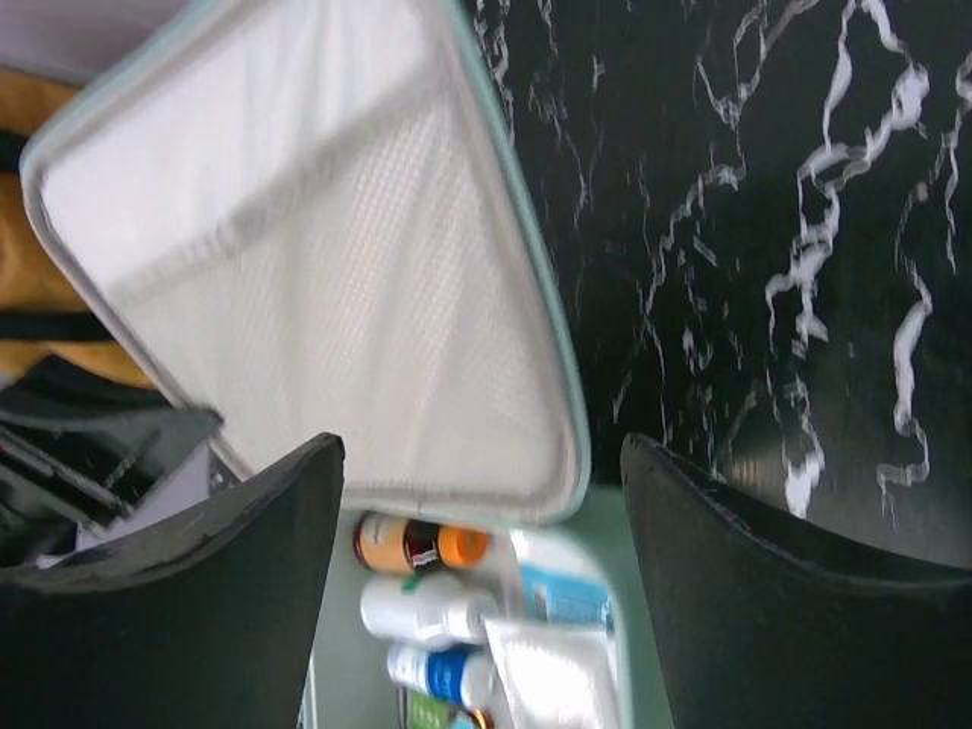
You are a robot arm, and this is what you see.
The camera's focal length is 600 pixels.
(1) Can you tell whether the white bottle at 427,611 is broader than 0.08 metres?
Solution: No.
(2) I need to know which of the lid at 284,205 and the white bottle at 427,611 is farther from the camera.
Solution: The white bottle.
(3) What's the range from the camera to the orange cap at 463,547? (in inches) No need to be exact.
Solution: Roughly 14 inches.
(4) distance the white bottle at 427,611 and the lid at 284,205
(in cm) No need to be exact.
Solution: Roughly 26 centimetres.
